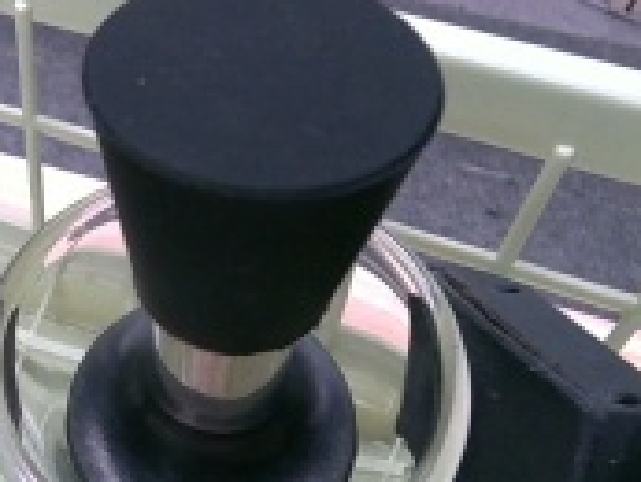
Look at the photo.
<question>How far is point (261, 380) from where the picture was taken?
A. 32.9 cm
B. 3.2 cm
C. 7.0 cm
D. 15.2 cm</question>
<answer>C.</answer>
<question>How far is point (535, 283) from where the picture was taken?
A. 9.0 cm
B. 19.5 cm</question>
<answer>B.</answer>
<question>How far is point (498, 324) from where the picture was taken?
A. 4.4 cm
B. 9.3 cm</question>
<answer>B.</answer>
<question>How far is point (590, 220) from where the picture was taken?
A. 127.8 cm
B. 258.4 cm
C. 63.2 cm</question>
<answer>A.</answer>
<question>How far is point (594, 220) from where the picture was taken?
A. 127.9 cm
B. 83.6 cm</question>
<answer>A.</answer>
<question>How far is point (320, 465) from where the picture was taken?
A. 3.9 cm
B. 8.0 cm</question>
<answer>B.</answer>
